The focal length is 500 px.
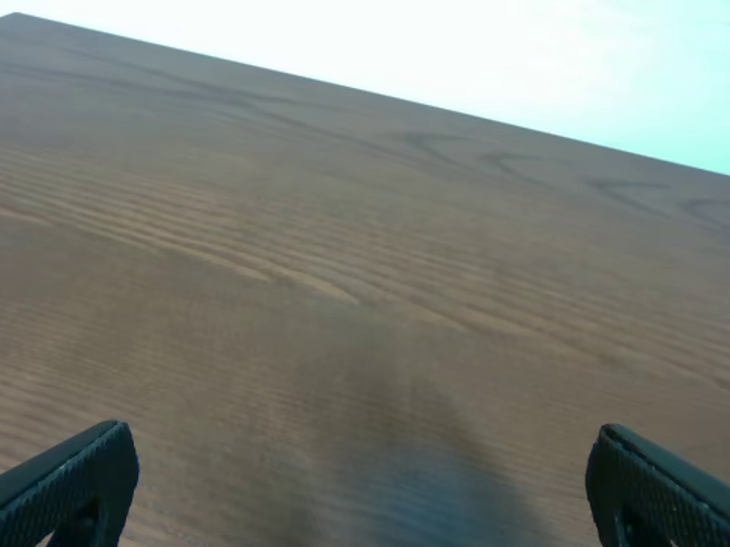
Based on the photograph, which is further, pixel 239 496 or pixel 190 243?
pixel 190 243

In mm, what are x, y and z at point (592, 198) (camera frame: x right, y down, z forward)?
(221, -73, 483)

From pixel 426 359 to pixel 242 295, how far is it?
0.404 ft

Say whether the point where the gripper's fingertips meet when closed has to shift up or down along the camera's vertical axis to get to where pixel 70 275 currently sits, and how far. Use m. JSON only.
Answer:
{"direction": "up", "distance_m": 0.032}

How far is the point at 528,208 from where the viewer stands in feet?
1.476

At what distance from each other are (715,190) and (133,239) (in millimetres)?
585

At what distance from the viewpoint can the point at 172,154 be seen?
42.4 centimetres

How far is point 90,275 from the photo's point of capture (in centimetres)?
30.8

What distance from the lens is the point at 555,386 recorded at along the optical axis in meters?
0.302

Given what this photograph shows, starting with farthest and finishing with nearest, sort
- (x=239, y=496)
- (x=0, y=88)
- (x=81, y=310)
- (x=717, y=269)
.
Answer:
(x=0, y=88) → (x=717, y=269) → (x=81, y=310) → (x=239, y=496)

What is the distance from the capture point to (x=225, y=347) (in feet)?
0.932

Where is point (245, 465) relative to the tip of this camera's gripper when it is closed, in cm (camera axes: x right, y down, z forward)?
(-5.5, 5.8, 14.0)

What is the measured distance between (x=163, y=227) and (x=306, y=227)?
10.3 cm

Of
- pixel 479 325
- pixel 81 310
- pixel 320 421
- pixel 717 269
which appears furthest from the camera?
pixel 717 269

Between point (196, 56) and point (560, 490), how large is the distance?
588 millimetres

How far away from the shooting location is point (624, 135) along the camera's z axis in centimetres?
58.4

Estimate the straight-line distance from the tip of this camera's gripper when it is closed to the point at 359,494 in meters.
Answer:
0.156

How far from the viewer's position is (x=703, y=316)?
1.227 ft

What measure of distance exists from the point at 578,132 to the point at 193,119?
43.8 cm

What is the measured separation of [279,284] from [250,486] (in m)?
0.136

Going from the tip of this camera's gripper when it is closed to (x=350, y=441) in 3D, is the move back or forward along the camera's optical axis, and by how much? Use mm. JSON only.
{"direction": "forward", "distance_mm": 158}

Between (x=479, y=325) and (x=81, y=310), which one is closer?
(x=81, y=310)

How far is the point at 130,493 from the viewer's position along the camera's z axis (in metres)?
0.095

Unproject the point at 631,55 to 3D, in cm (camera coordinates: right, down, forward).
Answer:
(28.8, -23.5, 53.3)

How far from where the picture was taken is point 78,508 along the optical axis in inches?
3.05

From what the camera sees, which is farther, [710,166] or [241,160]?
[710,166]

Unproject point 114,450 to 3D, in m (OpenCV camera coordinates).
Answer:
(-0.045, 0.032, 0.088)
